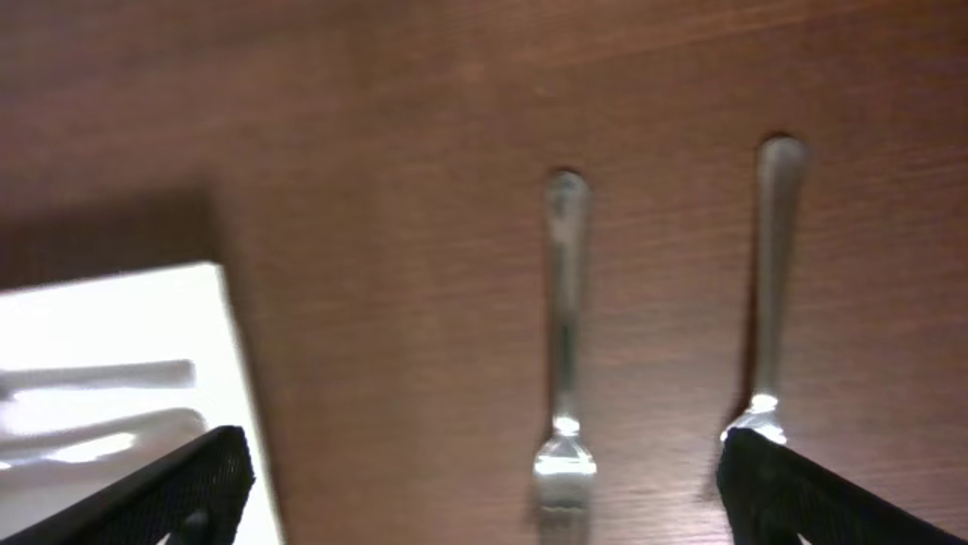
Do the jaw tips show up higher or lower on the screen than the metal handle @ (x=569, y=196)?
Lower
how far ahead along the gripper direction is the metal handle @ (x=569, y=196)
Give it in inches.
Around 5.8 inches
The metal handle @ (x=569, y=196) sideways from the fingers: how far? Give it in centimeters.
4.0 centimeters right
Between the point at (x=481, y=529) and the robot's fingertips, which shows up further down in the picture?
The point at (x=481, y=529)
